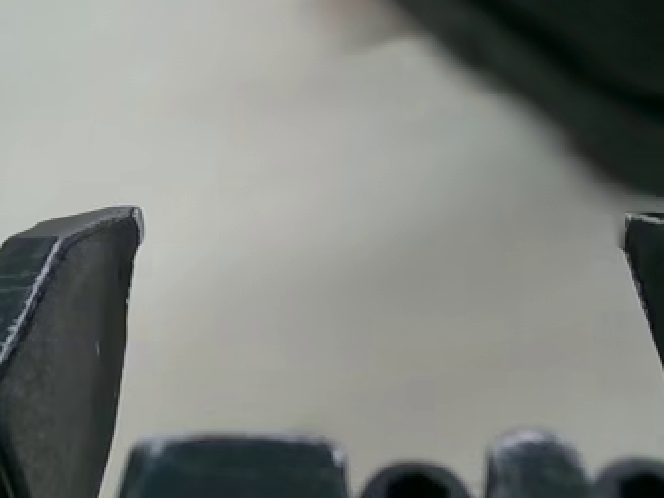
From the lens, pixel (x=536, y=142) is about 17.3 cm away.
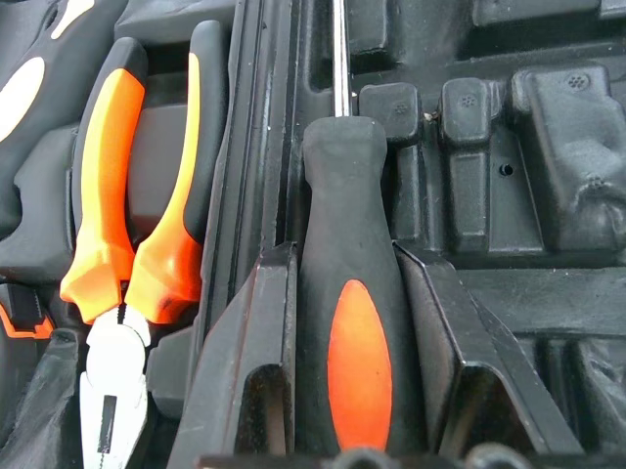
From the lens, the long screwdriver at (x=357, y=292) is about 7.7 cm away.
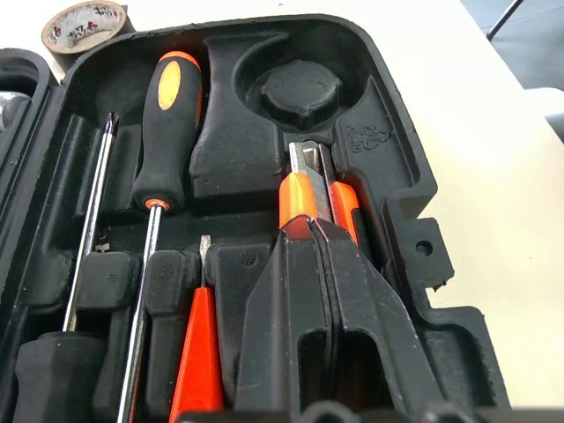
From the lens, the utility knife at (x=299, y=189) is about 12.0 cm away.
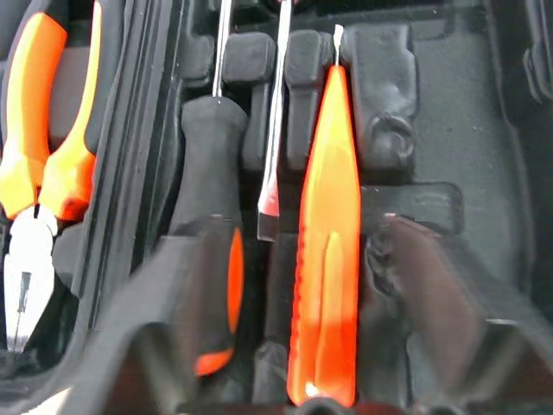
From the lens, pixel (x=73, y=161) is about 12.6 cm away.
